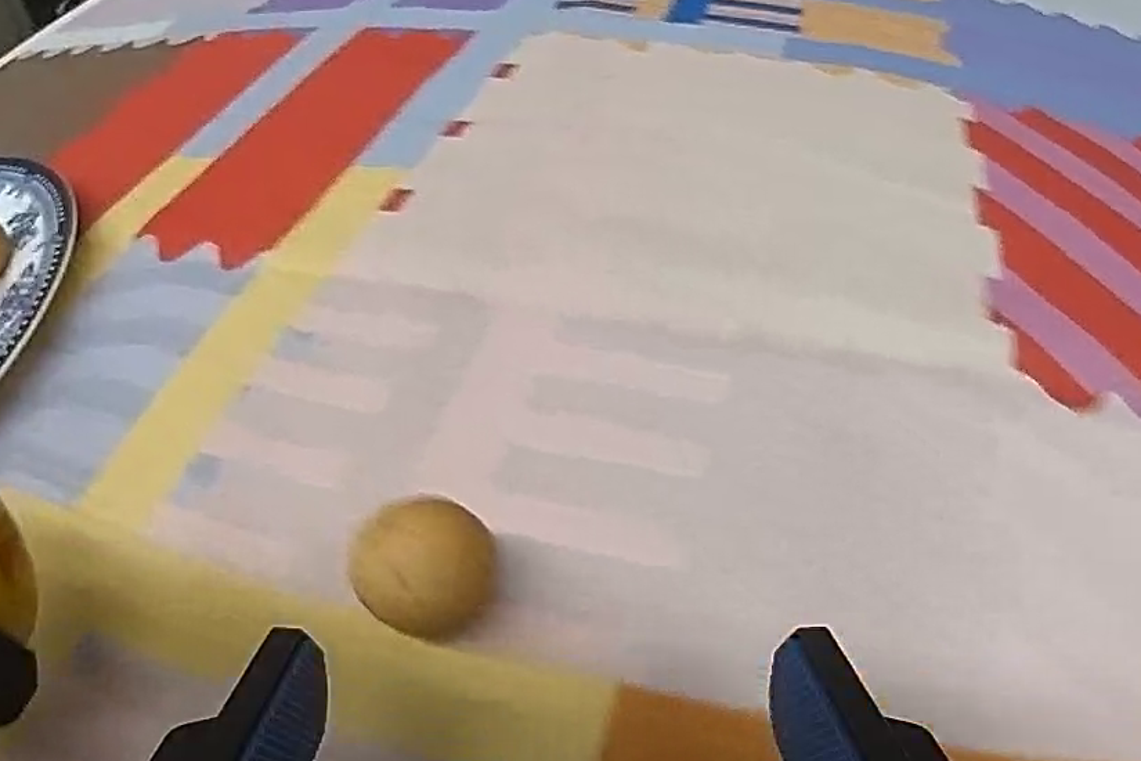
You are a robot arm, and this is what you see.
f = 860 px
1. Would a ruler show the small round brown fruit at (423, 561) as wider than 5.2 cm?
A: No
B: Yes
A
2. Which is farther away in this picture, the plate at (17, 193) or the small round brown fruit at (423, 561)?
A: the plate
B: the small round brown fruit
A
